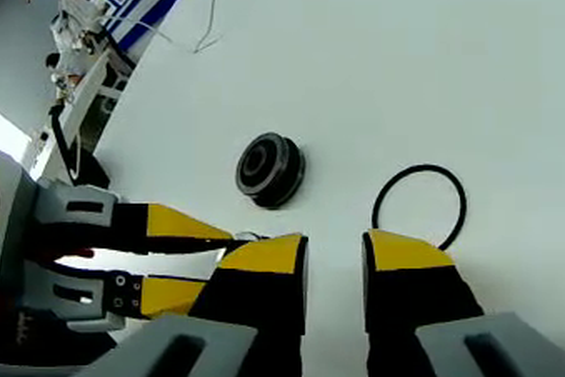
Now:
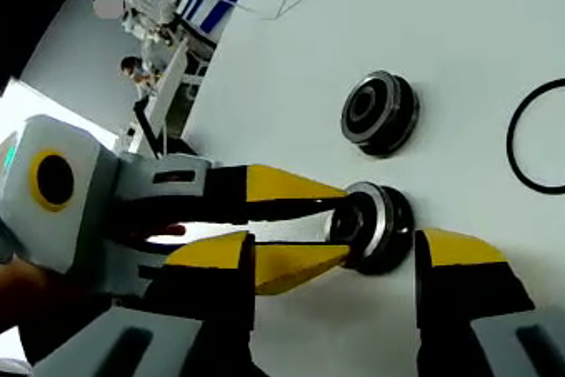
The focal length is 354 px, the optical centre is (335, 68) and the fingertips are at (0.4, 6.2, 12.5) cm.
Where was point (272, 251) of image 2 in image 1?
[158, 283]
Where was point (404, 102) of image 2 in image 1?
[290, 163]
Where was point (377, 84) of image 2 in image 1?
[268, 144]
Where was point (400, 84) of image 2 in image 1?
[289, 146]
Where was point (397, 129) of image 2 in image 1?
[283, 187]
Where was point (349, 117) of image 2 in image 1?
[242, 171]
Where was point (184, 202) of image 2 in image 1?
[92, 230]
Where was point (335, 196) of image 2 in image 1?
[224, 237]
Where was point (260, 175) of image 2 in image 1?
[160, 214]
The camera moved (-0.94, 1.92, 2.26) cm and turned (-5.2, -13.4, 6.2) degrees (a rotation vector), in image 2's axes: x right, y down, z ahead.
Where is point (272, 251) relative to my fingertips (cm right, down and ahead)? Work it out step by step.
Match in image 1: (158, 283)
Lens distortion: too large to triangulate
Depth ≈ 13.1 cm
Right of the camera ≈ -2.6 cm
Down from the camera ≈ 7.6 cm
Offset = (right, down, depth) − fingertips = (-2.6, 7.6, 13.1) − (0.4, 6.2, 12.5) = (-3.0, 1.4, 0.6) cm
If I closed now, would that point be between the fingertips? maybe
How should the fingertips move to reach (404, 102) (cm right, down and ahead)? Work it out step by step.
Match in image 1: (290, 163)
Lens distortion: too large to triangulate
Depth ≈ 17.3 cm
Right of the camera = (x − centre x) × depth / focal length = (404 − 335) × 17.3 / 354 = 3.4 cm
Down from the camera = (y − centre y) × depth / focal length = (102 − 68) × 17.3 / 354 = 1.7 cm
Offset = (right, down, depth) − fingertips = (3.4, 1.7, 17.3) − (0.4, 6.2, 12.5) = (3.0, -4.5, 4.8) cm
If I closed now, would that point be between the fingertips? no
